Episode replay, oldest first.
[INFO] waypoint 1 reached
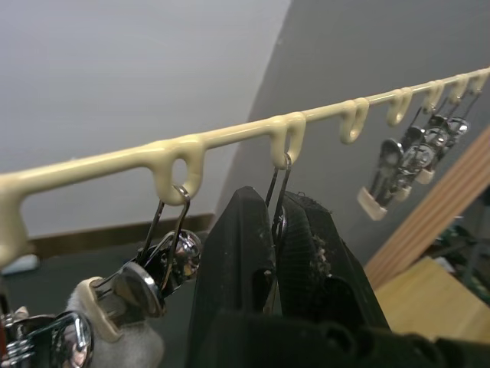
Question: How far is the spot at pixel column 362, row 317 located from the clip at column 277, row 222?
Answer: 1.4 inches

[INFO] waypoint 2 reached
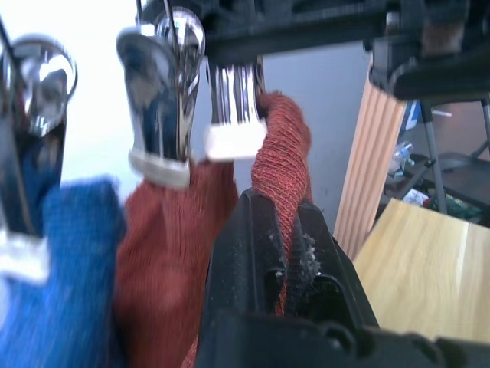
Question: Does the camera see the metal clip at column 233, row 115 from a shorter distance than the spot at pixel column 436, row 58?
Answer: No

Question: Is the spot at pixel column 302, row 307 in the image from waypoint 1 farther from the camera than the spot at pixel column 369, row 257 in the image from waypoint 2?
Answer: No

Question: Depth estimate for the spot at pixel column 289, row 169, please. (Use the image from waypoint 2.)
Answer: 3.2 inches

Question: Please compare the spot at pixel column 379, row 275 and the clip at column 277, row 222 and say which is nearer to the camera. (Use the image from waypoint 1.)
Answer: The clip at column 277, row 222

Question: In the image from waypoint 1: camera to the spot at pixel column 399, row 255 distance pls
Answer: 20.6 inches

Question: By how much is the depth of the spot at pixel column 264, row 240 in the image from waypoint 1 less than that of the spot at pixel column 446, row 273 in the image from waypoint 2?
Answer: 10.6 inches

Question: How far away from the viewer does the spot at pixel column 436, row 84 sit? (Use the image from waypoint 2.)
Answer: 3.0 inches

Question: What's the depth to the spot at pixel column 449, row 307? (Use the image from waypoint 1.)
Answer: 16.6 inches

